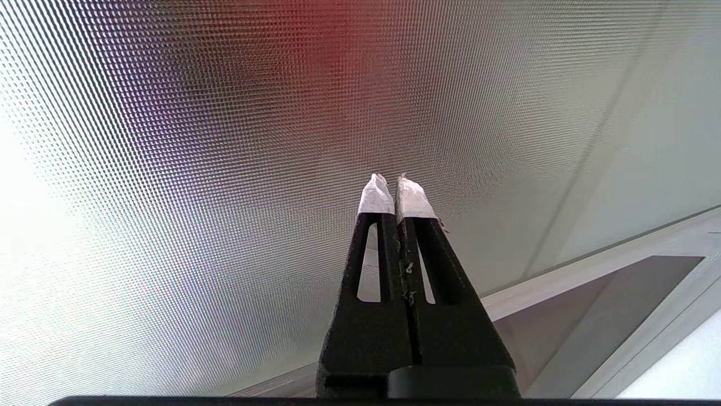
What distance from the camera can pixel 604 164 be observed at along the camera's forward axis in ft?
0.897

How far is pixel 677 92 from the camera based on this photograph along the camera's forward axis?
10.37 inches

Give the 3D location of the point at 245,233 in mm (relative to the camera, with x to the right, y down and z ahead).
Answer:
(-63, 15, 196)

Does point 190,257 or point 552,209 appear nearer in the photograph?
point 190,257

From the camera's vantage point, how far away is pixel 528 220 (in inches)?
10.65

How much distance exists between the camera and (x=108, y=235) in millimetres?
178

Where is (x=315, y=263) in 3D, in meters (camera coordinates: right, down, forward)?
(-0.029, 0.036, 0.225)

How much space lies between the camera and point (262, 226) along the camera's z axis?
197mm

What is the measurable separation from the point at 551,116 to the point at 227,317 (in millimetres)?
238

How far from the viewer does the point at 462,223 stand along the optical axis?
246 millimetres

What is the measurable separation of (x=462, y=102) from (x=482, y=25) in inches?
1.52

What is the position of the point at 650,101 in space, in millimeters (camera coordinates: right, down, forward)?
(209, -75, 258)

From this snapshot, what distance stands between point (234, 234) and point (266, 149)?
52 mm

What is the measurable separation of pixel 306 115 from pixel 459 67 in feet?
0.267

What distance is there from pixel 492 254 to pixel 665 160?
174 millimetres

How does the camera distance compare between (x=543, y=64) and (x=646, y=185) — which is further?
(x=646, y=185)

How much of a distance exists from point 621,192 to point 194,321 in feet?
1.117

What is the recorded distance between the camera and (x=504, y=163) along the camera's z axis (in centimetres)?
22.8

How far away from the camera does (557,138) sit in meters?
0.236

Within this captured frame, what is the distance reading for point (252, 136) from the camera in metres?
0.174
